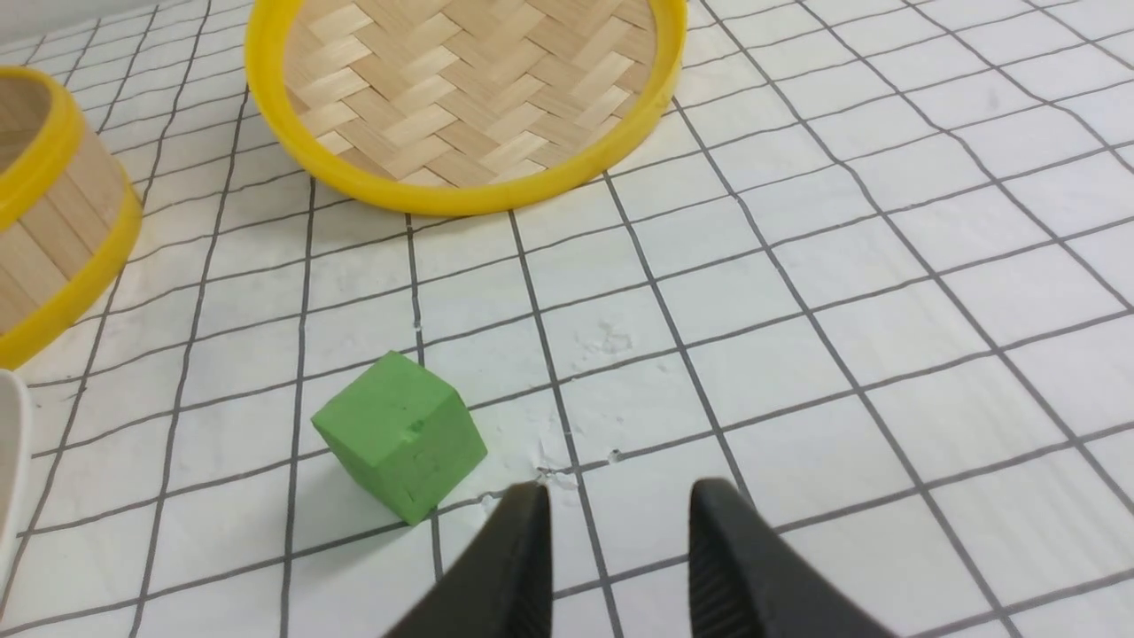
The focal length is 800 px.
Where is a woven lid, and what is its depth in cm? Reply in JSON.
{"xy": [460, 88], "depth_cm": 42.2}
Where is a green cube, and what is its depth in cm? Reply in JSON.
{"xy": [400, 433], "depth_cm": 23.9}
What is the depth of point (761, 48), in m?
0.44
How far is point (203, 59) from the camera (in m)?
0.57
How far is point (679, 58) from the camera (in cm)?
39.1
